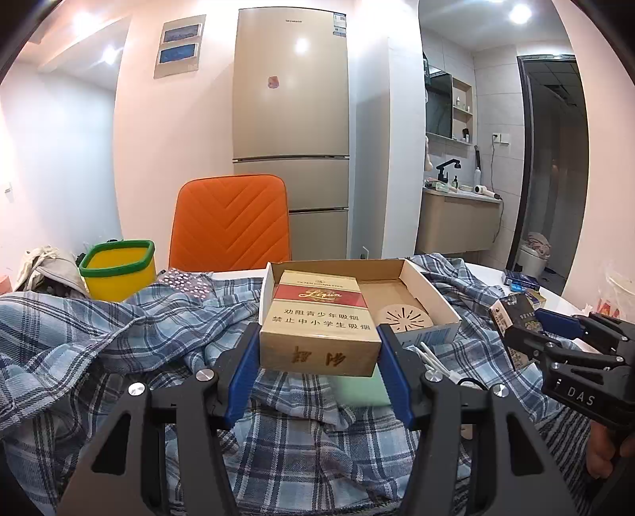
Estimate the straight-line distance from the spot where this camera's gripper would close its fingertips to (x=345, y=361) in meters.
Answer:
0.029

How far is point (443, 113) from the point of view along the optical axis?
4.681 feet

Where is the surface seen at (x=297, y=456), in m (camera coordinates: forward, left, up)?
(0.152, 0.015, -0.154)

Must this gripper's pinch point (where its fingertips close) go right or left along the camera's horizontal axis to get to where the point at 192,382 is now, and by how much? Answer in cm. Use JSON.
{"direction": "left", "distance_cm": 4.1}

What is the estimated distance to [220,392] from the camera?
0.223 feet

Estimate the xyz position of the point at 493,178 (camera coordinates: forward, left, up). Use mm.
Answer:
(1565, -1494, 731)

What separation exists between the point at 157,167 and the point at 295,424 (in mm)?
1626

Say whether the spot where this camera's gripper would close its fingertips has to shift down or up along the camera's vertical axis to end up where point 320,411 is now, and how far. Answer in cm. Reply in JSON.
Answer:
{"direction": "down", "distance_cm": 9.1}

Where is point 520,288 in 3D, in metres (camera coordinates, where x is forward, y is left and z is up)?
(0.381, -0.433, -0.050)

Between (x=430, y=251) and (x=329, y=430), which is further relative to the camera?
(x=430, y=251)

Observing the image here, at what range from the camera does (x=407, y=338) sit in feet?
0.810

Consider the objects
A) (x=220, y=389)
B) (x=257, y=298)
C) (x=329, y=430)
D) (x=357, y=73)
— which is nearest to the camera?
(x=220, y=389)

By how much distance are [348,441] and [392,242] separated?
4.192 ft

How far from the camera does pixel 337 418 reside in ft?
0.571

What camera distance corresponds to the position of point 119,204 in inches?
48.29

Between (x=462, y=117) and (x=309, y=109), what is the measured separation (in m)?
1.511

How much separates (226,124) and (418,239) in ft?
4.678

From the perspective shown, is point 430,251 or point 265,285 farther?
point 430,251

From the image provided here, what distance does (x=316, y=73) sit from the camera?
2.713ft

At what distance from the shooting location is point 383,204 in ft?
4.157

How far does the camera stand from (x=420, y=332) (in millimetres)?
247

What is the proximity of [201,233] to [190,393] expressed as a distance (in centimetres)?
65.6

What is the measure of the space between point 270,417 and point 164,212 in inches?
62.15

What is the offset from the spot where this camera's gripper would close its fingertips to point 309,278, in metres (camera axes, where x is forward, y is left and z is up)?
(0.029, 0.004, 0.026)

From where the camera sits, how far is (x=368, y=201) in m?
1.437

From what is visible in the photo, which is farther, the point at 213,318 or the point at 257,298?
the point at 257,298

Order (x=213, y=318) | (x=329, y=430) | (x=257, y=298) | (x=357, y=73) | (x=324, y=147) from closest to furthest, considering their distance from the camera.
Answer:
1. (x=329, y=430)
2. (x=213, y=318)
3. (x=257, y=298)
4. (x=324, y=147)
5. (x=357, y=73)
